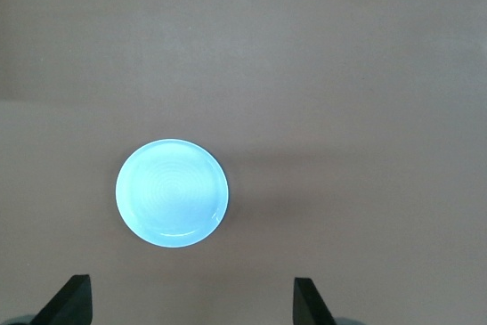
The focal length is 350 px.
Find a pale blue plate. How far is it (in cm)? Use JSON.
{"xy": [172, 186], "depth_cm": 58.1}
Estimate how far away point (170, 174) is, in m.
0.577
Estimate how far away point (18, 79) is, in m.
0.551
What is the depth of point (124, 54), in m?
0.546
